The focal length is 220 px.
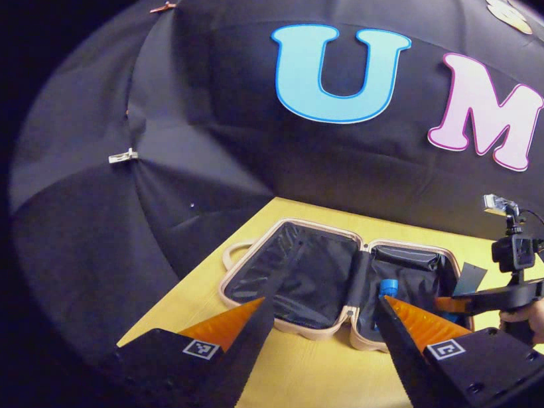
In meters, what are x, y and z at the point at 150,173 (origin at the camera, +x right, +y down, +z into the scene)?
(-0.412, -0.109, 0.624)

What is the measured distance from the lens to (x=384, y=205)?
607mm

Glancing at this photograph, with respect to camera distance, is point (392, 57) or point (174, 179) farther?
point (174, 179)

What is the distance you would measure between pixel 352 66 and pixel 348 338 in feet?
2.127

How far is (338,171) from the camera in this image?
23.38 inches

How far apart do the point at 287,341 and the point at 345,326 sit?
112 mm

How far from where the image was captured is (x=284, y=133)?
57.4 centimetres

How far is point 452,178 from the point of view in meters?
0.427

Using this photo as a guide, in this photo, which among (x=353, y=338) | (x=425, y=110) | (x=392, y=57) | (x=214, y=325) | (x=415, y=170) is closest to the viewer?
(x=214, y=325)

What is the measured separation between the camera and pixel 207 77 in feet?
1.777

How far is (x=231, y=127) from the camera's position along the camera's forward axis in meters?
0.635

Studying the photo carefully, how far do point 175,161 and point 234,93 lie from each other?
313 mm

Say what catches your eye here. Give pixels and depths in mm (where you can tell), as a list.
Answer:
- table (313, 379)
- suitcase (313, 280): 406 mm

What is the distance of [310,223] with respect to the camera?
0.567 meters

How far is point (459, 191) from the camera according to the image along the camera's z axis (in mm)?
438

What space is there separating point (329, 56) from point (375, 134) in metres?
0.254

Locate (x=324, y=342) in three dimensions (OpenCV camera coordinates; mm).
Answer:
(72, 283, 303)

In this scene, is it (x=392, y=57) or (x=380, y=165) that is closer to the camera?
(x=392, y=57)
